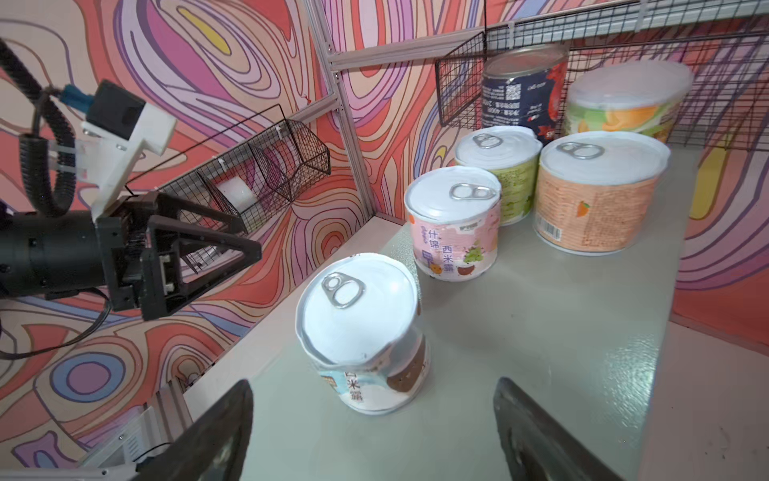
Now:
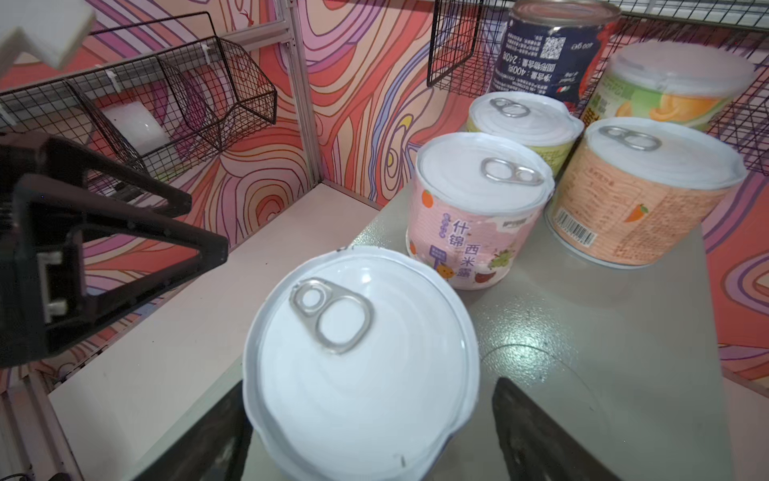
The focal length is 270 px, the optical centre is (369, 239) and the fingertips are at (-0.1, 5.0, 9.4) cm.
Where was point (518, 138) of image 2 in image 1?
[487, 164]
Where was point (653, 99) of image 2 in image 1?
[600, 116]
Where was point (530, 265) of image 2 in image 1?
[513, 260]
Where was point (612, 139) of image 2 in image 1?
[564, 153]
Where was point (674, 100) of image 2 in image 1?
[616, 114]
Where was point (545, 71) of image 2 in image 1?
[513, 108]
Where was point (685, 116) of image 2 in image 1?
[632, 124]
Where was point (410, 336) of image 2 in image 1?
[380, 294]
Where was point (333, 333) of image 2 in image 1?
[341, 299]
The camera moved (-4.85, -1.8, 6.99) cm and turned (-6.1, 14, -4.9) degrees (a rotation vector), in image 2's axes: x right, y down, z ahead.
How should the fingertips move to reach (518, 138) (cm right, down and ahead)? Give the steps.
Match in image 1: (487, 164)
Lens distortion: small
Corrected for the turn = (487, 164) rotated by (6.1, -14, 4.9) degrees = (424, 146)
Shift in x = 424 - 518 = -94 px
Pixels from centre = 424 - 369 = 55 px
Depth = (focal length · move right - pixels from centre · move ahead) / shift = (270 · (-4.85) - 55 · 6.99) / (-94) = (-1309.5 - 384.45) / (-94) = -1693.95 / (-94) = 18.0 cm
Right of the camera ≈ 10.0 cm
Down from the camera ≈ -6.4 cm
Offset = (right, down, depth) - fingertips = (10.0, -6.4, 18.0) - (-0.1, 5.0, 9.4) = (10.1, -11.4, 8.6) cm
Between the fingers? no
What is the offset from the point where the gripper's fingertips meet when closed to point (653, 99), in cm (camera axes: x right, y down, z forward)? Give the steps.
Match in image 1: (600, 116)
Lens distortion: small
Corrected for the turn = (600, 116) rotated by (6.1, -14, 4.9) degrees = (520, 118)
Shift in x = 520 - 653 = -133 px
Pixels from centre = 520 - 369 = 151 px
Depth = (focal length · move right - pixels from centre · move ahead) / shift = (270 · (-4.85) - 151 · 6.99) / (-133) = (-1309.5 - 1055.49) / (-133) = -2364.99 / (-133) = 17.8 cm
Right of the camera ≈ 18.9 cm
Down from the camera ≈ -8.7 cm
Offset = (right, down, depth) - fingertips = (18.9, -8.7, 17.8) - (-0.1, 5.0, 9.4) = (19.0, -13.7, 8.4) cm
Between the fingers? no
